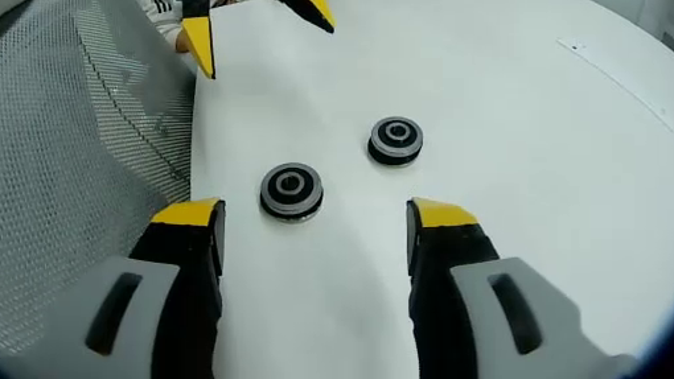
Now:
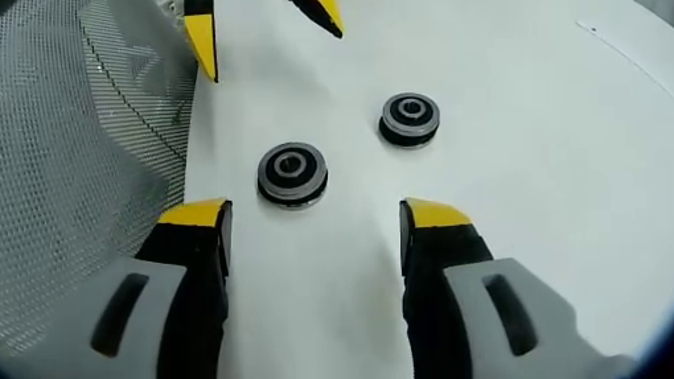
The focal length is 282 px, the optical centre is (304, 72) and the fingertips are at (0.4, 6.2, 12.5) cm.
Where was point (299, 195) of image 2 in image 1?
[298, 210]
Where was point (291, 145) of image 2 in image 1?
[290, 166]
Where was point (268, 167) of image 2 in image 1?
[270, 184]
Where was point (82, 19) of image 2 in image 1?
[84, 40]
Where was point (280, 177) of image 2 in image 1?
[281, 194]
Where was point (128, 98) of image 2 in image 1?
[132, 119]
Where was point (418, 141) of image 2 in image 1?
[403, 161]
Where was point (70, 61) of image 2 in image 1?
[76, 83]
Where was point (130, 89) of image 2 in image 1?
[132, 110]
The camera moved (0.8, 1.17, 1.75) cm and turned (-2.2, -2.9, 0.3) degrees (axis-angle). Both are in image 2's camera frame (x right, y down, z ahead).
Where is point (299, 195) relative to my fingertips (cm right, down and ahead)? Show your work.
In image 1: (298, 210)
Lens distortion: small
Without the rotation = (298, 210) rotated by (2.2, 2.9, -0.3) degrees = (313, 197)
Parallax in x = 313 - 299 = 14 px
Pixels from centre = 313 - 304 = 9 px
Depth = (focal length * move right - pixels from centre * move ahead) / parallax = (282 * 0.8 - 9 * 1.75) / 14 = (225.6 - 15.75) / 14 = 209.85 / 14 = 15.0 cm
Right of the camera: about -0.3 cm
Down from the camera: about 7.0 cm
From the fingertips = (right, down, depth) - fingertips = (-0.3, 7.0, 15.0) - (0.4, 6.2, 12.5) = (-0.7, 0.8, 2.5) cm
Between the fingers? no
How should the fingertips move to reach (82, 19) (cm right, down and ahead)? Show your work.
In image 1: (84, 40)
Lens distortion: too large to triangulate
Depth by eye: about 18.9 cm
Right of the camera: about -19.7 cm
Down from the camera: about -4.8 cm
From the fingertips = (right, down, depth) - fingertips = (-19.7, -4.8, 18.9) - (0.4, 6.2, 12.5) = (-20.1, -11.0, 6.4) cm
Between the fingers? no
